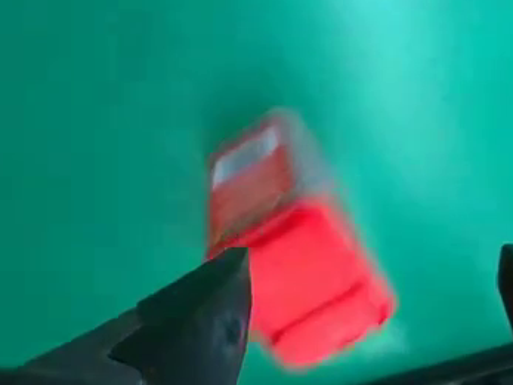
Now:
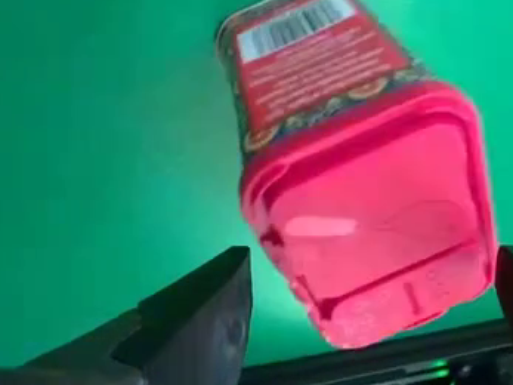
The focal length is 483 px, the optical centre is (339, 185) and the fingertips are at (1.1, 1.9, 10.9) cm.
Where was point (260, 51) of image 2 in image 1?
[224, 175]
